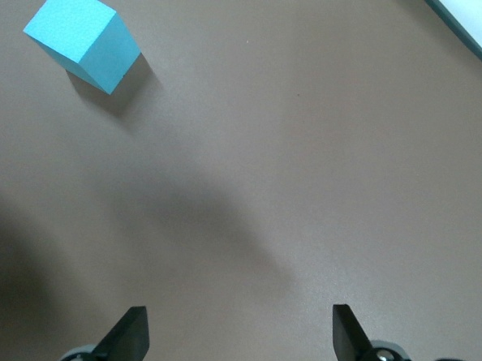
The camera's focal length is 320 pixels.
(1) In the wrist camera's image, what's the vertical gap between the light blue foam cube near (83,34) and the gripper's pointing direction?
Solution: up: 18.7 centimetres
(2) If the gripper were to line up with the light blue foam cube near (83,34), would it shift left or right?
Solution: left
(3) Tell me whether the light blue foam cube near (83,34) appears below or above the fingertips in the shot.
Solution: above
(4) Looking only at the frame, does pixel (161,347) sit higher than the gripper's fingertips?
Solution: no
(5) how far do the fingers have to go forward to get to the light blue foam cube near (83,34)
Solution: 13.2 centimetres
